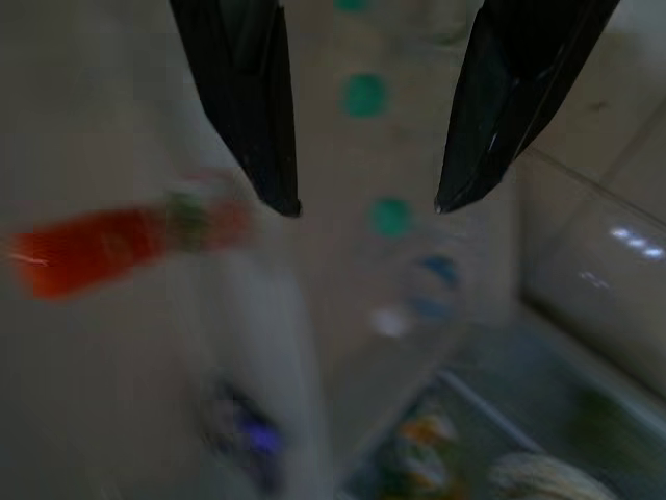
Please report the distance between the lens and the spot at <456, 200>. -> about 4 inches
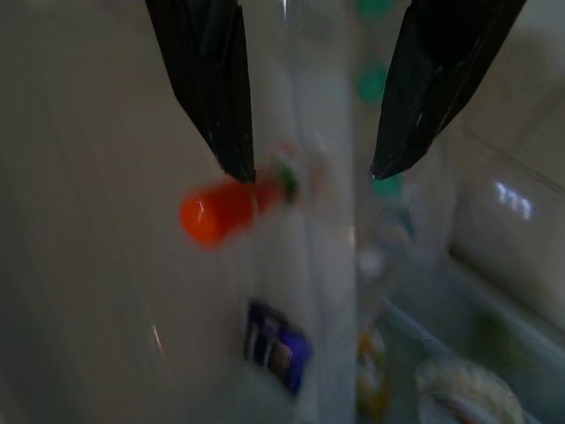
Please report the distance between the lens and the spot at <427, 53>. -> about 3 inches
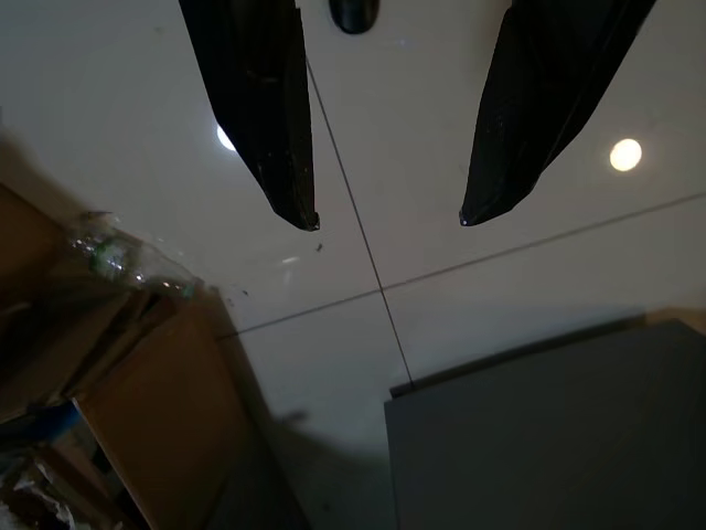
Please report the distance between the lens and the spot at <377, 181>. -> about 23 inches
